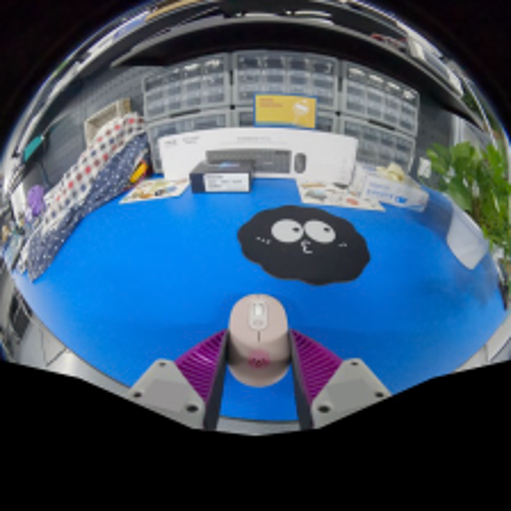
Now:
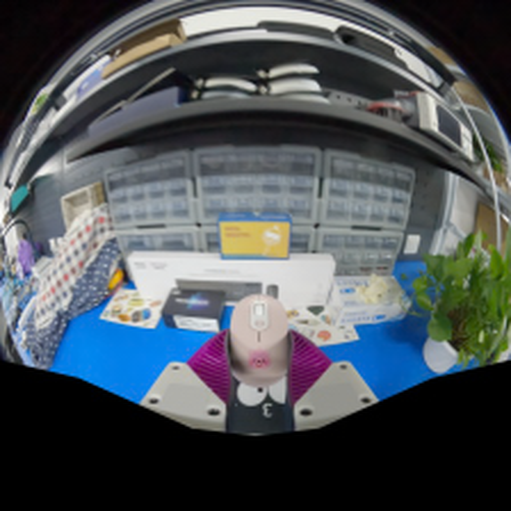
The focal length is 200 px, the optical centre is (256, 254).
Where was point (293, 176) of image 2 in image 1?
[316, 73]
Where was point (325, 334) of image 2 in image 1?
[352, 200]
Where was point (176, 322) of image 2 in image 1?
[205, 184]
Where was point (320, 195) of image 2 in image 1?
[340, 90]
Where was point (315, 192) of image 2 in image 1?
[336, 87]
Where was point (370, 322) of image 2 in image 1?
[393, 203]
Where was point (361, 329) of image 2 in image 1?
[385, 206]
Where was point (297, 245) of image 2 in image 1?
[321, 128]
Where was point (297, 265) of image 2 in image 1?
[324, 138]
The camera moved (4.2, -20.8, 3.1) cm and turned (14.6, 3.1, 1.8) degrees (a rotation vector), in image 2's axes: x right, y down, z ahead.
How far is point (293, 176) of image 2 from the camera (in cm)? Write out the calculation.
In image 1: (316, 73)
Lens distortion: too large to triangulate
Depth by eye ≈ 41.7 cm
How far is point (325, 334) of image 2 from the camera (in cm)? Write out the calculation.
In image 1: (352, 200)
Lens distortion: too large to triangulate
Depth by eye ≈ 42.3 cm
